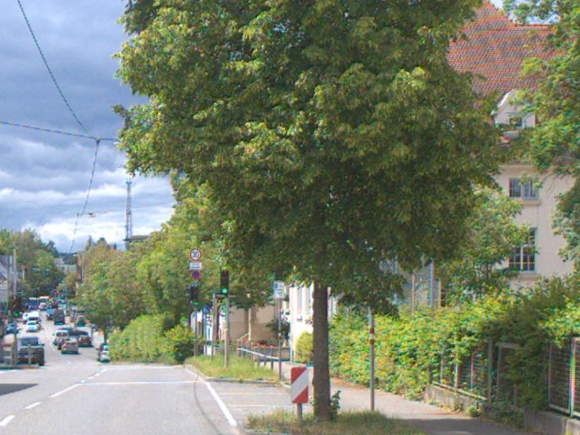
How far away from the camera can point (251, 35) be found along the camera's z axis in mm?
20386

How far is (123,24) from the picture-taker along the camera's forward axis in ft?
73.8

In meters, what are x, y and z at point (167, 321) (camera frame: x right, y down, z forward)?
(-6.47, 5.23, 75.70)

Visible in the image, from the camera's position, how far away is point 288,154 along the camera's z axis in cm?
2014

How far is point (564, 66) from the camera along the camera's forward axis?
4828 centimetres

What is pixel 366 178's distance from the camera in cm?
2123

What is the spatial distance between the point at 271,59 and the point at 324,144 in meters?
1.42

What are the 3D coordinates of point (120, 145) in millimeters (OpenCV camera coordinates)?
(-2579, -1058, 21834)

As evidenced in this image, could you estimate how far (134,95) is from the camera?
20.9 metres

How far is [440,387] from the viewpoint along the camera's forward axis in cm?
2764

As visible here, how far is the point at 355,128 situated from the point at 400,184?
155 centimetres

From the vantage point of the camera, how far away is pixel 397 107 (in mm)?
20030

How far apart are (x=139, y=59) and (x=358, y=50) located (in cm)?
311

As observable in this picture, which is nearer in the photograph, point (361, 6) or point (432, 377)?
point (361, 6)

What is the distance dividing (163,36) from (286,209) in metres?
2.96

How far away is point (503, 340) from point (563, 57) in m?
35.3

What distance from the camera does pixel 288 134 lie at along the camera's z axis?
20.3 meters

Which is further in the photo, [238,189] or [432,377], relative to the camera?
[432,377]

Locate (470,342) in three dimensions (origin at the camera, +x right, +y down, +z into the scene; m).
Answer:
(3.08, 2.05, 24.98)

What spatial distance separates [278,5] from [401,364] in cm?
1383
